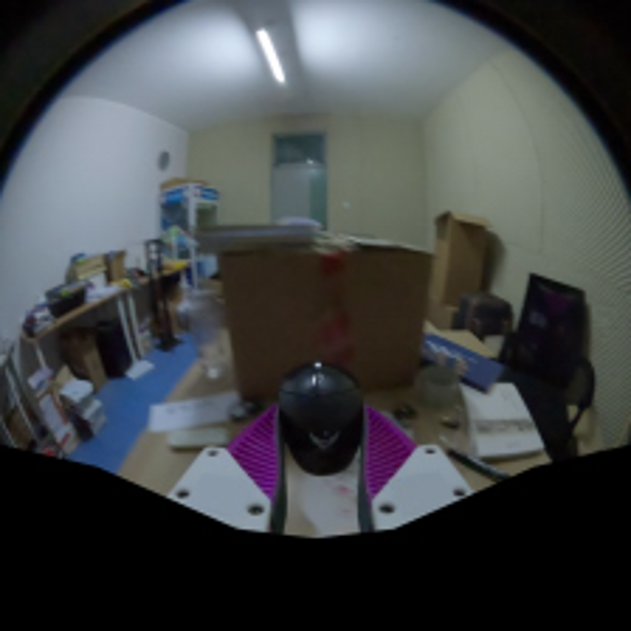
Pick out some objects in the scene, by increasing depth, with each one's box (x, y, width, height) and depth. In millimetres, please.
clear glass jar: [414, 366, 56, 85], 458 mm
brown cardboard box: [220, 248, 211, 149], 465 mm
blue box: [423, 332, 81, 60], 522 mm
clear plastic bottle: [189, 287, 39, 93], 534 mm
brown cardboard box: [104, 251, 23, 31], 1754 mm
brown cardboard box: [431, 211, 56, 96], 1757 mm
brown cardboard box: [428, 299, 31, 31], 2030 mm
white shelf: [158, 183, 62, 104], 2705 mm

